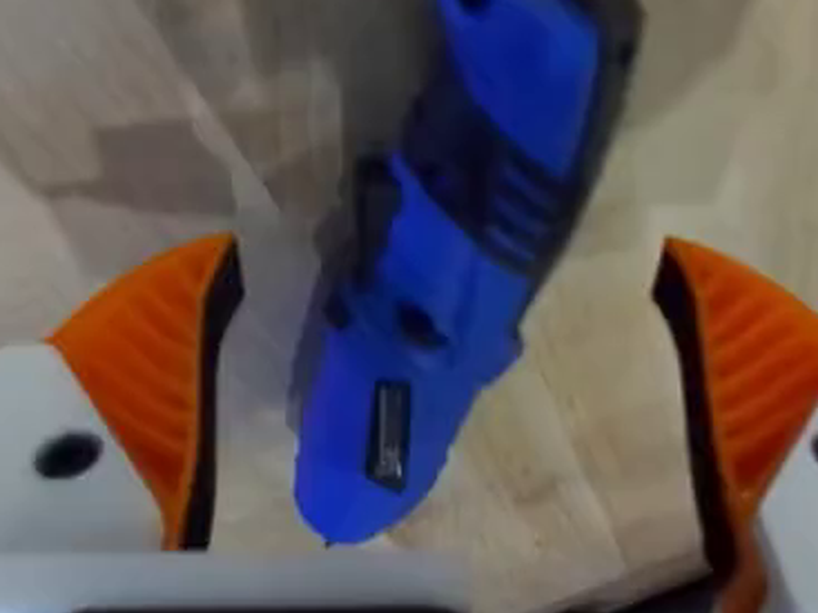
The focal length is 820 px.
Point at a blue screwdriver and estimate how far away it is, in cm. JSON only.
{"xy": [471, 212], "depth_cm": 17.2}
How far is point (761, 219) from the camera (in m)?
0.276
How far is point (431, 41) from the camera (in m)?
0.195
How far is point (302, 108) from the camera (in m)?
0.200
